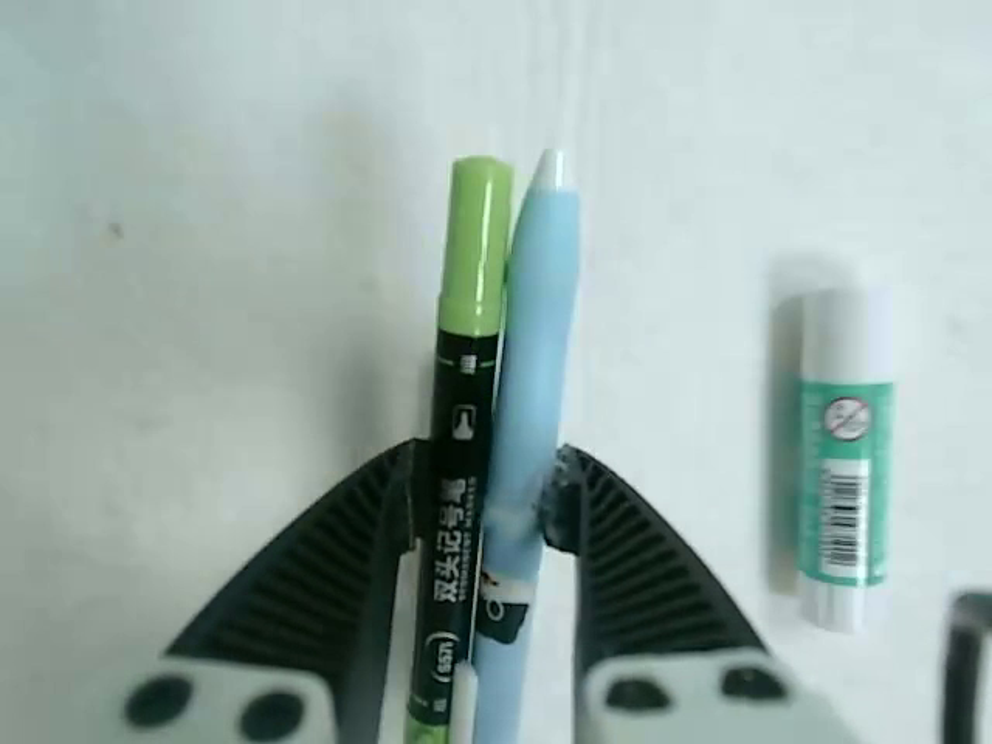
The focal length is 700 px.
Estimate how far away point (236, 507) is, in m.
0.184
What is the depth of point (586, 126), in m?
0.173
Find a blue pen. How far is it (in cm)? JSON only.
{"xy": [543, 278], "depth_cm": 12.5}
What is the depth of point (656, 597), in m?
0.096
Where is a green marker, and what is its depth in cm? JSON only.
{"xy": [470, 309], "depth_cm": 12.7}
